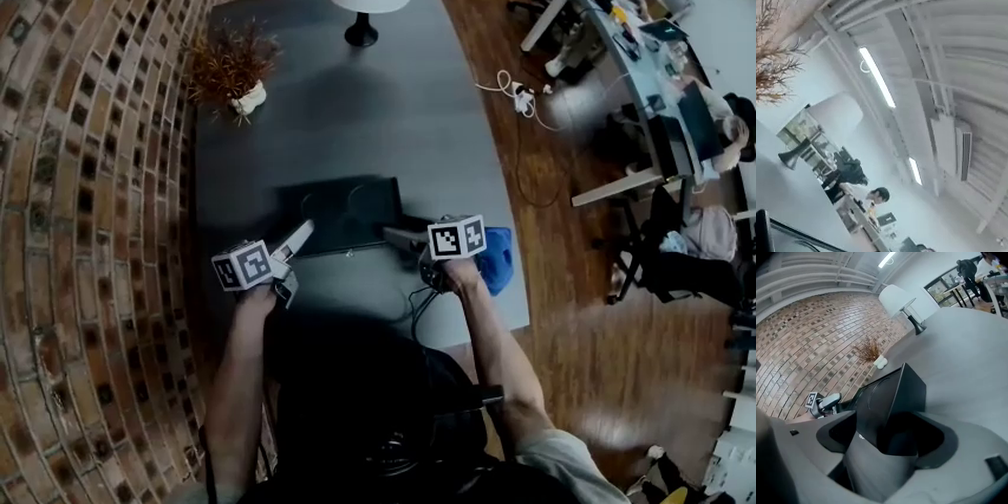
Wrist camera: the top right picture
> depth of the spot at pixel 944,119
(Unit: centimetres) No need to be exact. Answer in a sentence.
The camera sees the spot at pixel 944,119 at a depth of 283 cm.
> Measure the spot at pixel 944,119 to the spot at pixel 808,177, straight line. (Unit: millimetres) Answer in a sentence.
A string stretched from the spot at pixel 944,119 to the spot at pixel 808,177 would measure 2577 mm.
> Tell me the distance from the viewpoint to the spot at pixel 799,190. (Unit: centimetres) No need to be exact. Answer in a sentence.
From where the picture was taken, the spot at pixel 799,190 is about 45 cm away.
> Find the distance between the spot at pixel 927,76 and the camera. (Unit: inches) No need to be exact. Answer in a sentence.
The spot at pixel 927,76 appears at a camera distance of 105 in.
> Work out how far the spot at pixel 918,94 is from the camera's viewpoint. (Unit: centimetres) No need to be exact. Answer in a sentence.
The distance from the camera to the spot at pixel 918,94 is 288 cm.
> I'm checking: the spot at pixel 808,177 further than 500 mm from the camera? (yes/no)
Yes
